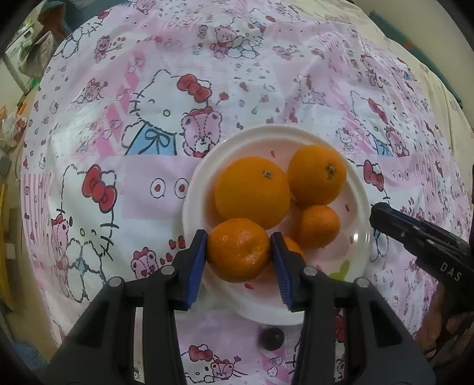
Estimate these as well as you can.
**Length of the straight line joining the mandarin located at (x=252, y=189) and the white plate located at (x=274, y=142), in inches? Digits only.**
3.2

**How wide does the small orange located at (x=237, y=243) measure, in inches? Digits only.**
1.5

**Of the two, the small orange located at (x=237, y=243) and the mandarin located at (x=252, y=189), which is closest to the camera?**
small orange

